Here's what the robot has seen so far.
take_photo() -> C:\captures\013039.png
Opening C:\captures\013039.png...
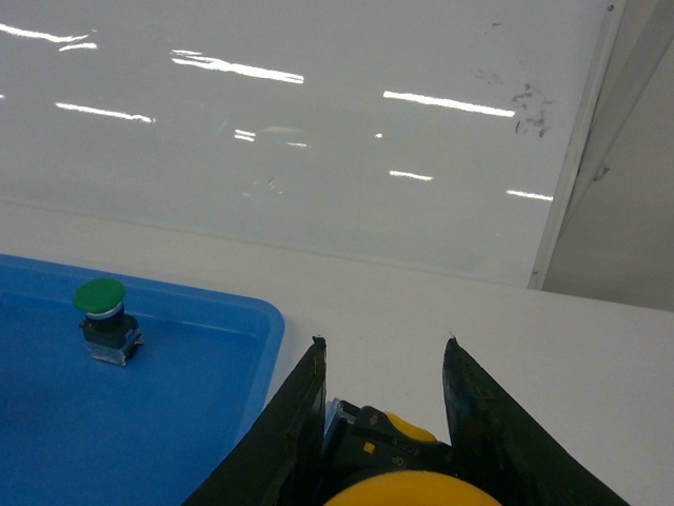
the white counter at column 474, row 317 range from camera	49.7 centimetres
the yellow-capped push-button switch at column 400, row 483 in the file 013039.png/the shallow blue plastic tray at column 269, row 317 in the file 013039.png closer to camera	the yellow-capped push-button switch
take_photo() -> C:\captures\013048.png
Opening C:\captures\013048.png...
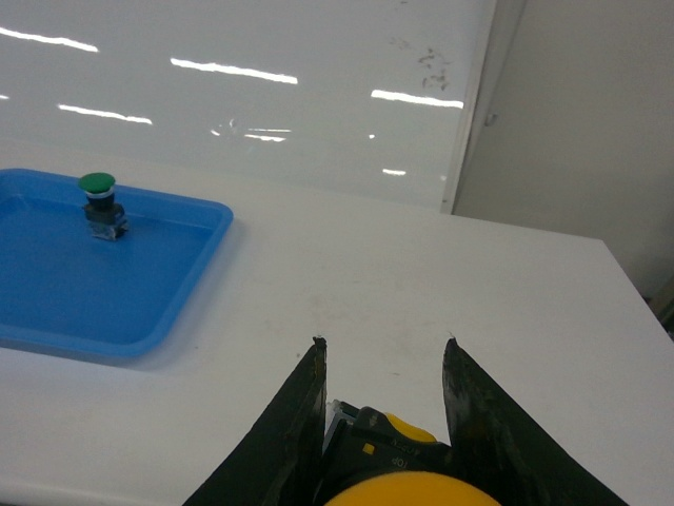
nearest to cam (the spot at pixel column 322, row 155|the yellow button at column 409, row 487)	the yellow button at column 409, row 487
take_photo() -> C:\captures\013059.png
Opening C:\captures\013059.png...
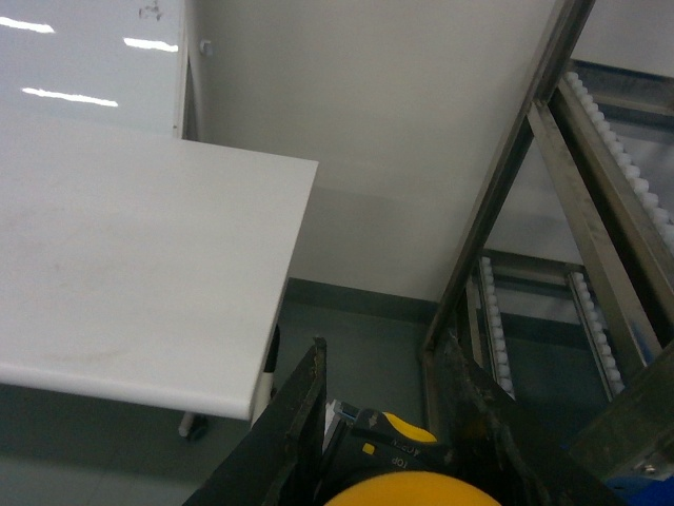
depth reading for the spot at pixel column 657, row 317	48.2 centimetres
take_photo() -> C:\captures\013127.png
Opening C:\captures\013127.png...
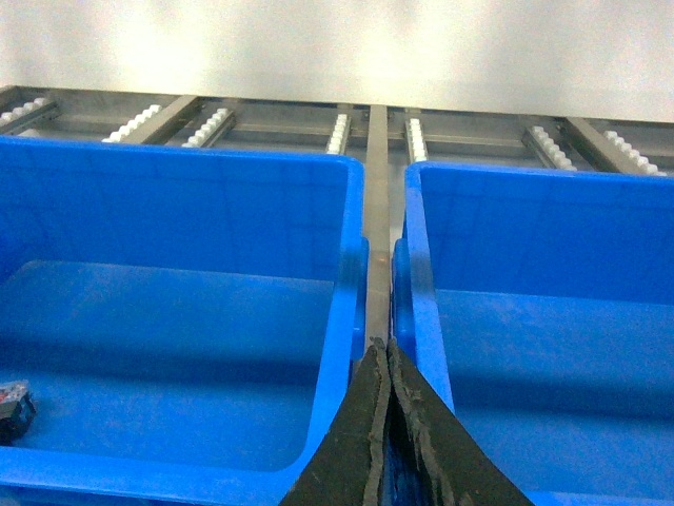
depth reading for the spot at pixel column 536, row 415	39.2 centimetres
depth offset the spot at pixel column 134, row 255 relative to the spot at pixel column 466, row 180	9.3 centimetres
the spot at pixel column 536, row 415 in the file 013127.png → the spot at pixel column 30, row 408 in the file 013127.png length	44.8 centimetres
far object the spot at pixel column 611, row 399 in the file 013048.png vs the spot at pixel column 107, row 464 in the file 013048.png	the spot at pixel column 611, row 399 in the file 013048.png
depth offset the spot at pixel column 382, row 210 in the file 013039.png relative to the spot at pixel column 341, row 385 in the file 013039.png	14.9 centimetres
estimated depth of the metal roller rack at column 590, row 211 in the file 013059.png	60.8 centimetres
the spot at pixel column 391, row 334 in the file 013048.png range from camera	47.6 centimetres
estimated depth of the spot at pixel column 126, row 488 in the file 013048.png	31.8 centimetres
